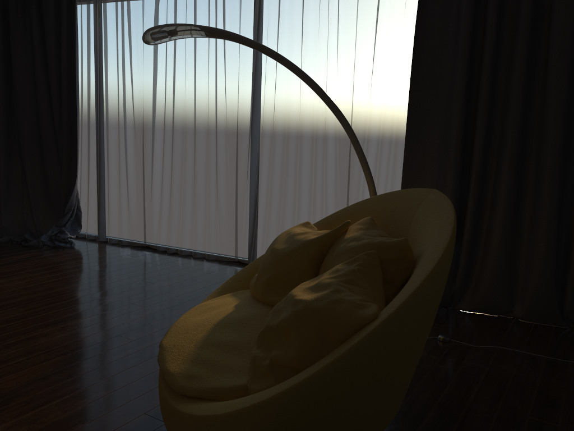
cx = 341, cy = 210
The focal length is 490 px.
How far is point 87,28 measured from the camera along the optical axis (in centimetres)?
493

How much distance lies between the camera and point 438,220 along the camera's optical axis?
1.83 metres

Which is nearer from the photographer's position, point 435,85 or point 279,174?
point 435,85

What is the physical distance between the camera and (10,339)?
9.04 feet

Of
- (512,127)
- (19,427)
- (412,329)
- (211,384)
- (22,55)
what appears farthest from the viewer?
(22,55)

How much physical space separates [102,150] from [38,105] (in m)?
0.80

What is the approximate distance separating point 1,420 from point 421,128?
2815mm

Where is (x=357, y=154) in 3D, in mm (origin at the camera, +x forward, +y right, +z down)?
(2897, 98, -332)

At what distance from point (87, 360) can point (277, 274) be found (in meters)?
1.21

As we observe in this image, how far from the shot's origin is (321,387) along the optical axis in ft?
4.34

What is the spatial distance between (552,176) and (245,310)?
6.98ft

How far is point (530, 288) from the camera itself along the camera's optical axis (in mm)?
3347

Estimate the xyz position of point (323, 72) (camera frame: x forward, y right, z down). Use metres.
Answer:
(4.08, -0.15, -1.14)

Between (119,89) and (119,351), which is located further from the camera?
(119,89)

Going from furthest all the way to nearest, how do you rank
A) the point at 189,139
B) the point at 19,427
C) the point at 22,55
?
the point at 22,55 > the point at 189,139 > the point at 19,427

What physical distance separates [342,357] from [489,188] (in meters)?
2.38

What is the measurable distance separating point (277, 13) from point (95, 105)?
2244 mm

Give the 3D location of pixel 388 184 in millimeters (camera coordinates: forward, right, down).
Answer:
(3984, 380, -212)

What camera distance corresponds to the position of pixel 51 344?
2.72 m

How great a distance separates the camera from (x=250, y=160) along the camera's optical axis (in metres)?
4.37

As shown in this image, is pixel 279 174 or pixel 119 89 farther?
pixel 119 89

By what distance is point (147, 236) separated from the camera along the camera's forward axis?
498 centimetres

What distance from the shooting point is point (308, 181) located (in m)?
4.25
